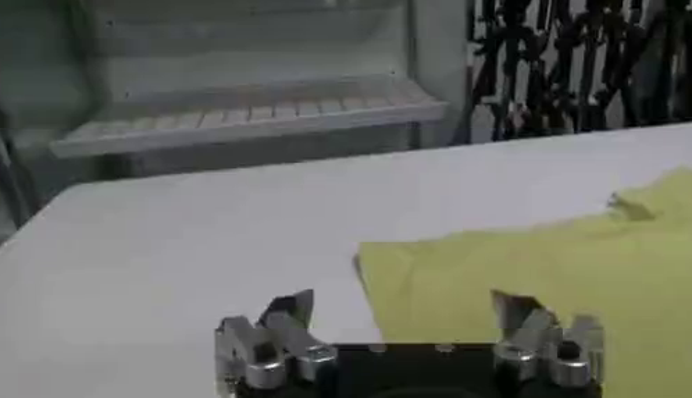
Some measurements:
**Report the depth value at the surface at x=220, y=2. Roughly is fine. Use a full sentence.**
As far as I can tell, the surface at x=220, y=2 is 128cm from the camera.

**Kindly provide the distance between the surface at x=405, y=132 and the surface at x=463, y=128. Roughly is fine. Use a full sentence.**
From the surface at x=405, y=132 to the surface at x=463, y=128 it is 43cm.

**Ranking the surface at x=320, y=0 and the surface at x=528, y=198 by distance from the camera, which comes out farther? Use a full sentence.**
Of the surface at x=320, y=0 and the surface at x=528, y=198, the more remote from the camera is the surface at x=320, y=0.

